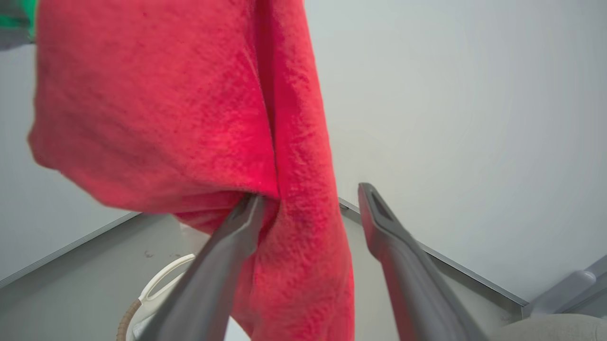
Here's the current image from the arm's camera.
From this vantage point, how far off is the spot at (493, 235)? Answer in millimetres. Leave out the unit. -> 529
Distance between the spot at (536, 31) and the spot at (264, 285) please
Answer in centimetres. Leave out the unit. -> 54.2
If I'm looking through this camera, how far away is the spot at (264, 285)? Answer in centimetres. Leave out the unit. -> 10.8
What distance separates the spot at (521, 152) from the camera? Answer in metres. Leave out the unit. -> 0.437
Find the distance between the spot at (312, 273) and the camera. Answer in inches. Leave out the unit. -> 4.2
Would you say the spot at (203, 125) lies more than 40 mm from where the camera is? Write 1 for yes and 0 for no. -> 1
